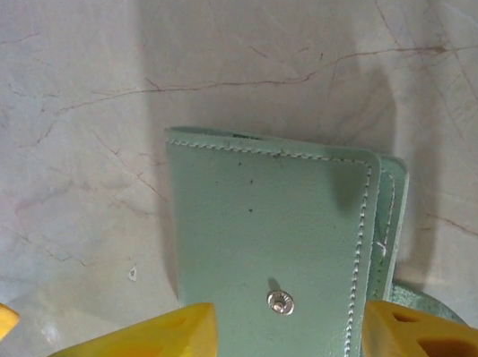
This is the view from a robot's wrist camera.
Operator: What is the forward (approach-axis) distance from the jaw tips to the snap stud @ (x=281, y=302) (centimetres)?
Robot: approx. 1.9 centimetres
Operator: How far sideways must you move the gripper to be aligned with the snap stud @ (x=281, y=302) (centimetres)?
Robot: left by 0.2 centimetres
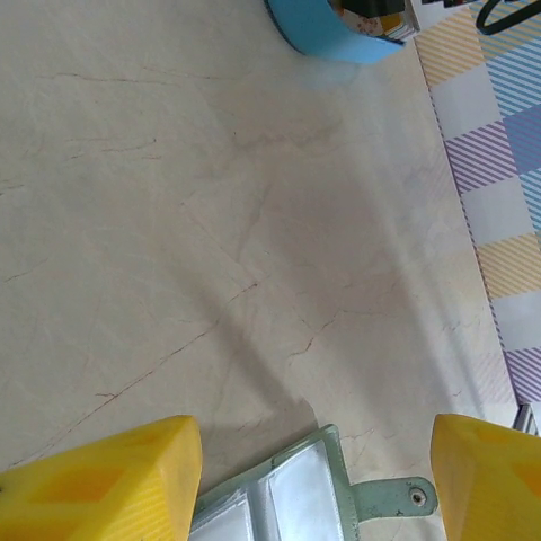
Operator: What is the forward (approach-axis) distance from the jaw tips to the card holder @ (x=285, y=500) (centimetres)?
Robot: approx. 7.2 centimetres
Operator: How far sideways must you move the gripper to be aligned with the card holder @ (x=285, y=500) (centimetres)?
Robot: left by 1.3 centimetres
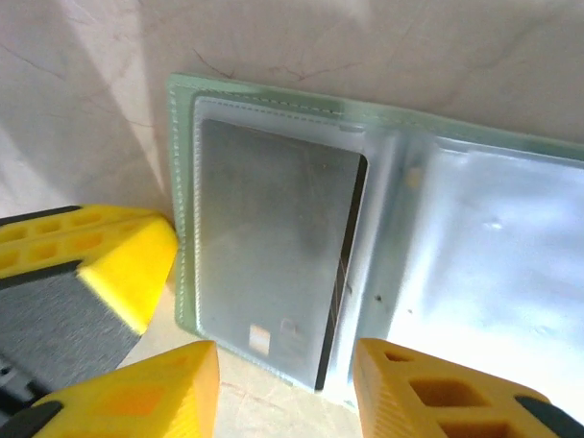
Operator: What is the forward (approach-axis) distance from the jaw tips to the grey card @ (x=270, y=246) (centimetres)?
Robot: approx. 3.6 centimetres
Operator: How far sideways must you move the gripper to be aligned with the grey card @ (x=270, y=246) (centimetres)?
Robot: left by 0.4 centimetres
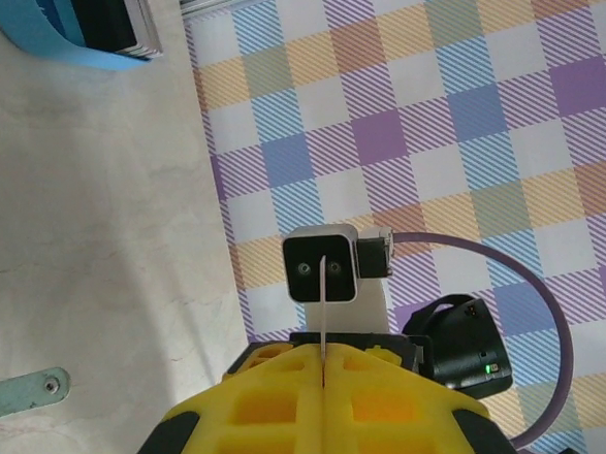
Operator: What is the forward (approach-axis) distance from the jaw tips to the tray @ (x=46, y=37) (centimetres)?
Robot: approx. 29.8 centimetres
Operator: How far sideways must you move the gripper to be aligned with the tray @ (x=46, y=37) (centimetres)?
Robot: left by 22.7 centimetres
